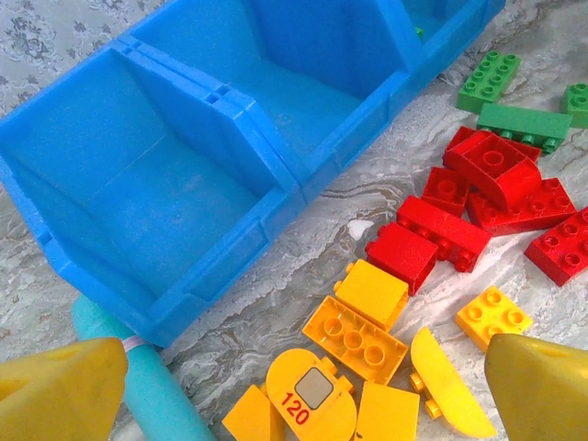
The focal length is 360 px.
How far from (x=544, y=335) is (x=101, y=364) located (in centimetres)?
25.5

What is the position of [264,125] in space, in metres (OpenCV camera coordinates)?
(-0.024, -0.067, 0.251)

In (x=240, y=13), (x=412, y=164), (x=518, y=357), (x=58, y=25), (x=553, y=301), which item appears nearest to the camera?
(x=518, y=357)

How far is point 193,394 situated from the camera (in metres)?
0.26

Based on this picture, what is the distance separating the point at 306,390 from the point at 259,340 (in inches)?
2.64

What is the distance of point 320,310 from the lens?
0.26m

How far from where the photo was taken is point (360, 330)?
0.24 metres

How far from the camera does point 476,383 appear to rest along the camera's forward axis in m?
0.23

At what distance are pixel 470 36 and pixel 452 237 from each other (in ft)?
0.76

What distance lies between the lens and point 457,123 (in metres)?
0.34

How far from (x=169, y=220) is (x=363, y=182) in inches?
7.45

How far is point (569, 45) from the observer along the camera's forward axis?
1.166ft

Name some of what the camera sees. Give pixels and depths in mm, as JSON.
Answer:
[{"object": "orange-yellow bricks", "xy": [354, 335], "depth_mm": 241}, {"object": "teal cylinder", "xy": [139, 396], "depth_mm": 236}]

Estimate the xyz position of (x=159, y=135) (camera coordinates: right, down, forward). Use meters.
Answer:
(-0.160, -0.098, 0.413)

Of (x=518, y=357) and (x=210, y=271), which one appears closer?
(x=518, y=357)

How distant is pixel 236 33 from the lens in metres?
0.42

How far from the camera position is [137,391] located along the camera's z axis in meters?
0.24

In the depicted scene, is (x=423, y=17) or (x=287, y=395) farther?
(x=423, y=17)
